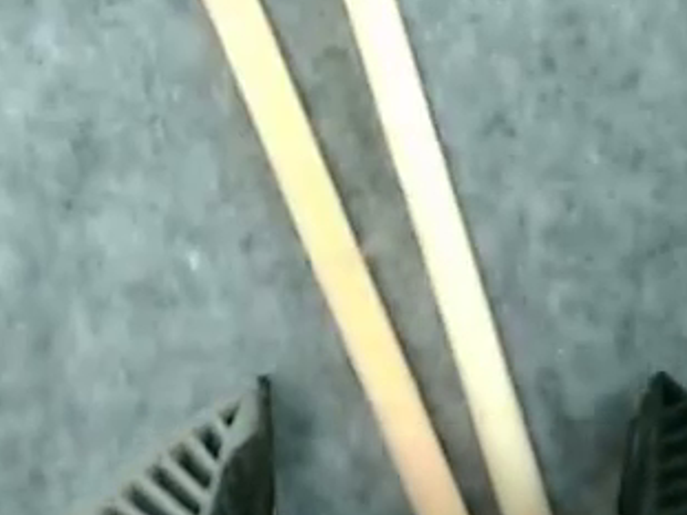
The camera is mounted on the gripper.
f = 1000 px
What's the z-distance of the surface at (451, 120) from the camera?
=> Approx. 108 mm
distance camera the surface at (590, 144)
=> Approx. 108 mm
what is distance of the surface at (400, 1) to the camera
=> Approx. 106 mm
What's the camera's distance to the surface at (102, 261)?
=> Approx. 106 mm
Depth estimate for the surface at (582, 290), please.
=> Approx. 111 mm
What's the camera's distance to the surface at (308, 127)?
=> Approx. 104 mm
